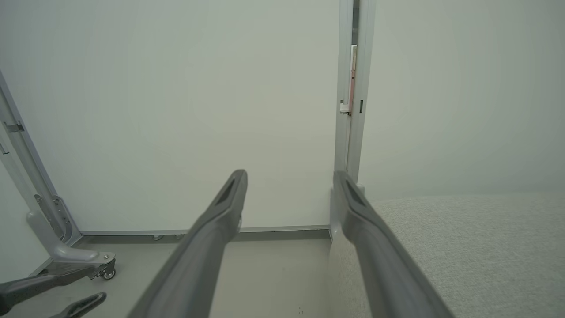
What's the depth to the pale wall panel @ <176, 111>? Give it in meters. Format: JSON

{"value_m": 0.608}

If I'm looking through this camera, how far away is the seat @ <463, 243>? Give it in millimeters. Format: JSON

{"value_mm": 288}

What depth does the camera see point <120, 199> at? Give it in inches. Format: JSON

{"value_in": 28.5}

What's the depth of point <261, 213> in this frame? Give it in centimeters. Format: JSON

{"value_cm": 73.8}

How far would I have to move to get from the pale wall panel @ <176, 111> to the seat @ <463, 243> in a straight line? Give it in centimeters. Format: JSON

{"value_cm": 68.2}

